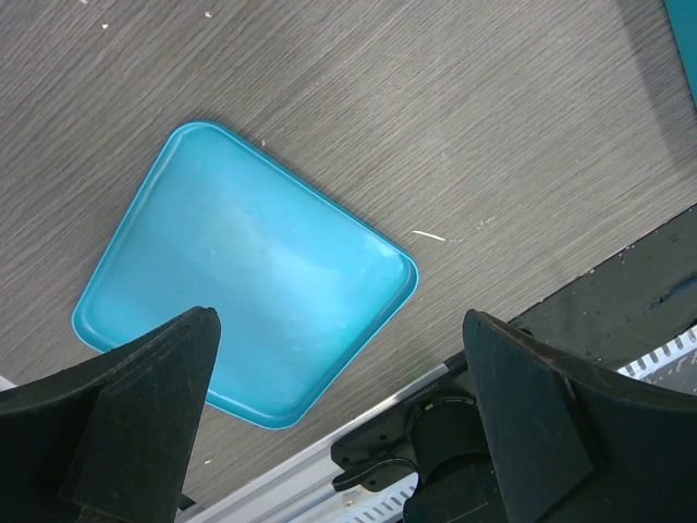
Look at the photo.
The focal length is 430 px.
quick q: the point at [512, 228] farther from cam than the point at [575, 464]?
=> yes
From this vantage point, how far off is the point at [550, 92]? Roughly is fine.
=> Around 26 centimeters.
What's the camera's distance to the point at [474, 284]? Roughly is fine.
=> The point at [474, 284] sits about 31 centimeters away.
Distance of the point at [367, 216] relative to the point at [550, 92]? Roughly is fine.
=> Around 14 centimeters.
